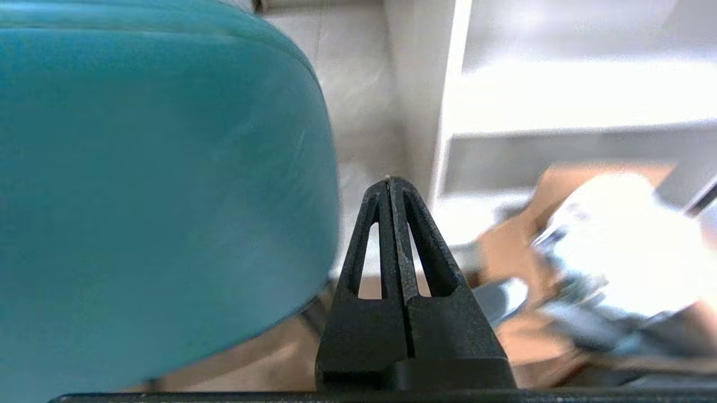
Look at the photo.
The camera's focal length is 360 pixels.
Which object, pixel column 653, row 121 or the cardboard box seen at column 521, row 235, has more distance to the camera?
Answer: the cardboard box seen at column 521, row 235
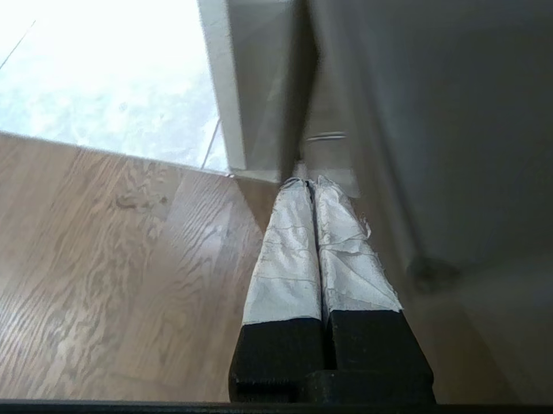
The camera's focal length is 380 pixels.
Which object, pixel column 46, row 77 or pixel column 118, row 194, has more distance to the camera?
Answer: pixel column 46, row 77
